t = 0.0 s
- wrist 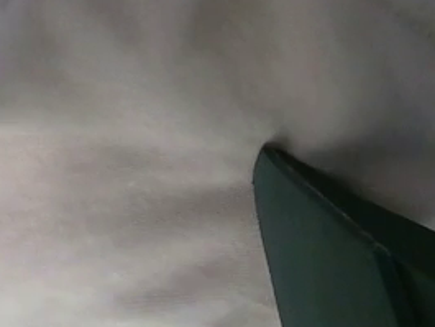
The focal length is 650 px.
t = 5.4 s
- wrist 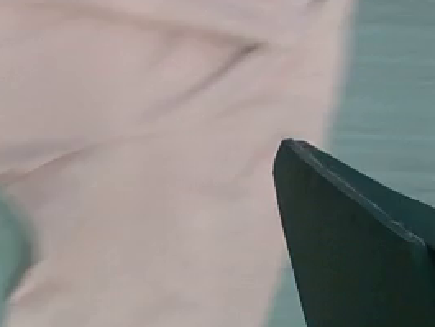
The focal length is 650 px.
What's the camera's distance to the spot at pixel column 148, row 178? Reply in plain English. The spot at pixel column 148, row 178 lies at roughly 43.2 cm from the camera.
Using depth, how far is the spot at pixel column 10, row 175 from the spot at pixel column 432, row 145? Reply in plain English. The estimated distance from the spot at pixel column 432, row 145 to the spot at pixel column 10, row 175 is 29.5 cm.
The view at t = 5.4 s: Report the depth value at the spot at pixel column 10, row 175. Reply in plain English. Along the camera's viewing axis, the spot at pixel column 10, row 175 is 40.7 cm out.
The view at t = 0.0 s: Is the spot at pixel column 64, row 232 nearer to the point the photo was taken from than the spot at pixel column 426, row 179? No.
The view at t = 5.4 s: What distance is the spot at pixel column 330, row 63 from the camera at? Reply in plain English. The estimated depth of the spot at pixel column 330, row 63 from the camera is 46.8 cm.
